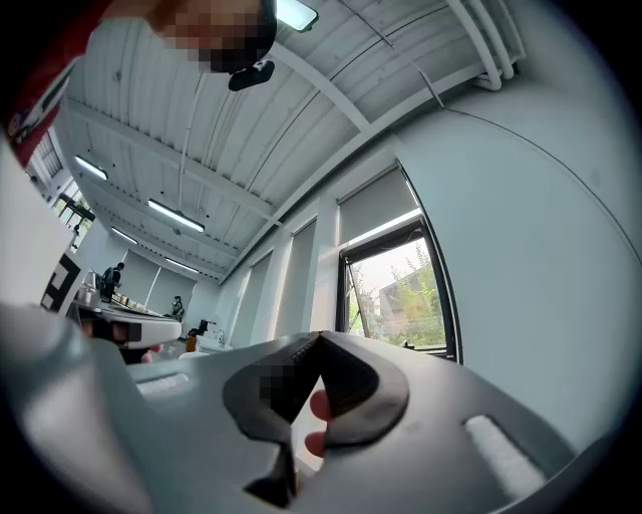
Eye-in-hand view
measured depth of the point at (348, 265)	1.31 metres
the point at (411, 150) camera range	0.83 metres
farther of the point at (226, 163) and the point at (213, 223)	the point at (213, 223)
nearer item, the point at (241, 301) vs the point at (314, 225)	the point at (314, 225)
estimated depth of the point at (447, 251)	0.48 metres
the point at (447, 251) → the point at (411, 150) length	0.81 metres
